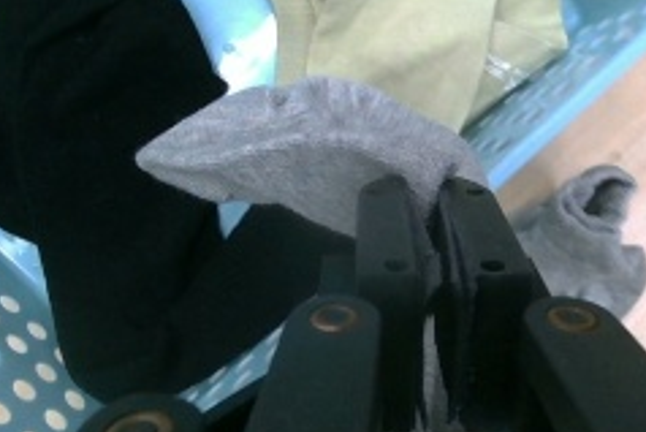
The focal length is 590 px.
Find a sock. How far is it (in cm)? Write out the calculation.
Pixel: (593, 270)
Edges: (562, 188), (633, 304)
Apparent span = sqrt((633 - 562)^2 + (304 - 188)^2) = 136 px
Physical span ≈ 4.8 cm
Distance from the camera = focal length * physical span / apparent span = 590 * 4.8 / 136 = 20.8 cm
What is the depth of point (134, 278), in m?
0.244
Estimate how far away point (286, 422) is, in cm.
5.5
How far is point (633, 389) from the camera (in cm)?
5.9
